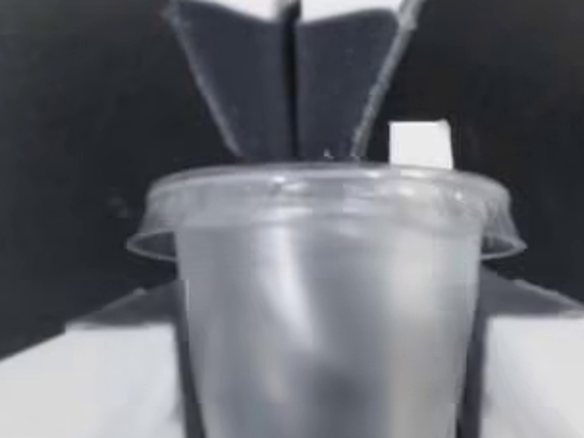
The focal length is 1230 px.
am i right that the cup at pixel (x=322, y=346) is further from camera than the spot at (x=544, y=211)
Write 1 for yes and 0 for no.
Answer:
0
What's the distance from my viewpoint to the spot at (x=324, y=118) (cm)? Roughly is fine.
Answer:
Around 12cm
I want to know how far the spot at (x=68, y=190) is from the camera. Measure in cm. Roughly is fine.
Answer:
Around 16cm
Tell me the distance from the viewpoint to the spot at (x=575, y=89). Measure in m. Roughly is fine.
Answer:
Around 0.16m
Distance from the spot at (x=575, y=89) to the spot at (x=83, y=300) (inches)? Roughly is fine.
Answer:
Around 3in
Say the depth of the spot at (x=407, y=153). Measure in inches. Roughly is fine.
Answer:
Around 6in
